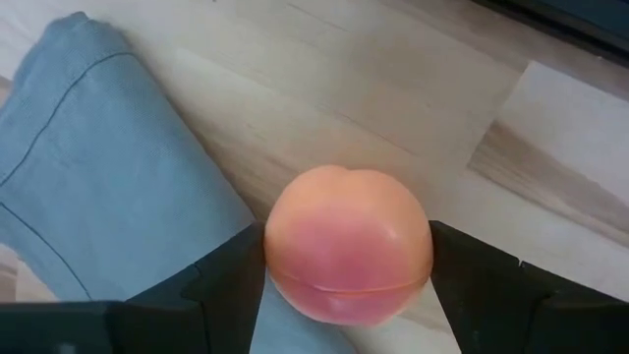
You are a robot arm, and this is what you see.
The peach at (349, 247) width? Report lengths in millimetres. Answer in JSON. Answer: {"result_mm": 49}
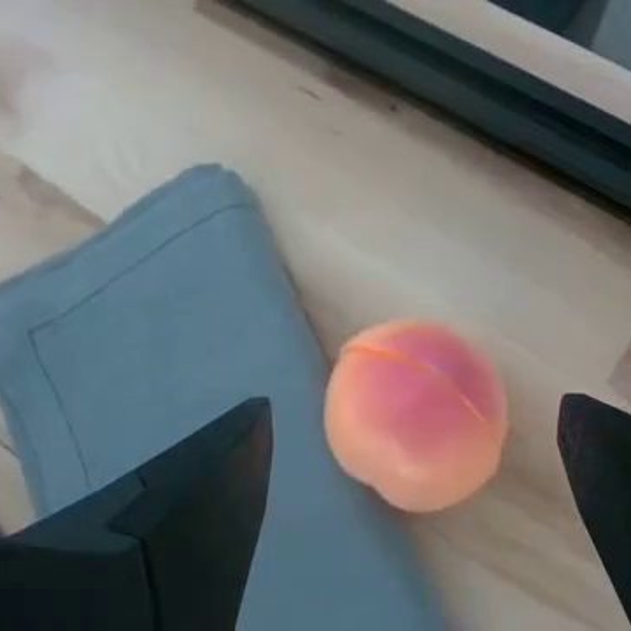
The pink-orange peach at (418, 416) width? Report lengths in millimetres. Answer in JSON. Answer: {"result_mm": 53}
